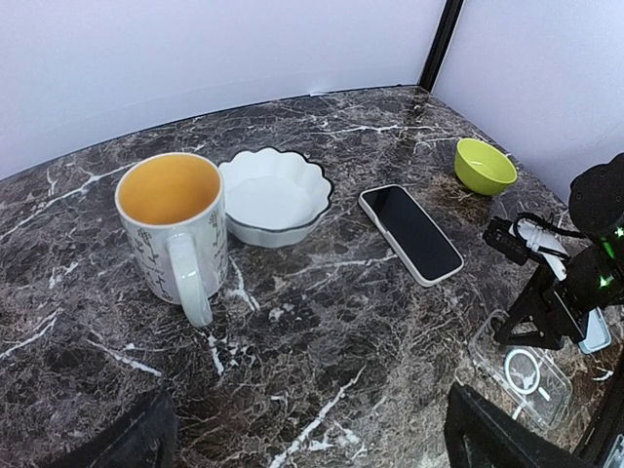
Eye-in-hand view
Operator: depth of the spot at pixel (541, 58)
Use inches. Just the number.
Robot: 20.5
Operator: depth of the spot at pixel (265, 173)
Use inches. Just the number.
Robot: 16.6
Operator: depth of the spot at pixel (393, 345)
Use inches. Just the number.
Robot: 12.2
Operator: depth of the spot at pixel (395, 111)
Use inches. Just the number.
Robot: 24.8
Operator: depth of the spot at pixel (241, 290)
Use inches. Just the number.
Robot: 12.9
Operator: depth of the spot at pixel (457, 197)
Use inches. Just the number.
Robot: 18.8
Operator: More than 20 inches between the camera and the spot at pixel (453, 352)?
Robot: No
